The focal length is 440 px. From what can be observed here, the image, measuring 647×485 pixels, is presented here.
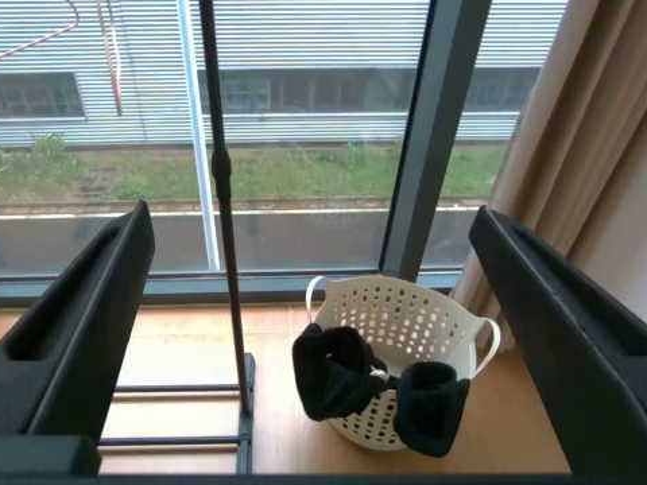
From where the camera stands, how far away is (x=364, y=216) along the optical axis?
147.7cm

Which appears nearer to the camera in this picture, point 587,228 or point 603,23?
point 603,23

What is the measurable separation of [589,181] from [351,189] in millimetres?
659

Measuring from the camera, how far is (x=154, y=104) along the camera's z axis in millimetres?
1130

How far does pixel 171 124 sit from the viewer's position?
3.846 ft

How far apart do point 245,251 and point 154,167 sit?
0.407 meters

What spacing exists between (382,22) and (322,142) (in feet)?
1.126

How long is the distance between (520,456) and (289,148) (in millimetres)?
926

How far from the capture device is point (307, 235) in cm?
147.4

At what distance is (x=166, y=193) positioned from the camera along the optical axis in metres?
1.323

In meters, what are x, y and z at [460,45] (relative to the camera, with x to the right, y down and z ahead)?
(0.315, -0.458, 1.038)

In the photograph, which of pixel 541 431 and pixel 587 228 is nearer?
pixel 541 431

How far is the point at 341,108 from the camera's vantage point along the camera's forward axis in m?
1.208

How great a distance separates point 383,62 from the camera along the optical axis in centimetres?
114.9

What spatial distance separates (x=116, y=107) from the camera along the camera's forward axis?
112.1 cm

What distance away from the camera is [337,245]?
5.041 feet

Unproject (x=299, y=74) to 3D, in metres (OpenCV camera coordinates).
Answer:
(-0.062, -0.432, 1.119)

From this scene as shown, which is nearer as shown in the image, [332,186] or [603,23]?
[603,23]

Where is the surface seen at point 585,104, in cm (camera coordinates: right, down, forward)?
(60.7, -32.2, 106.7)

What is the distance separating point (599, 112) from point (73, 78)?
130.6 centimetres

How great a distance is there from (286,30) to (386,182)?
0.568 meters
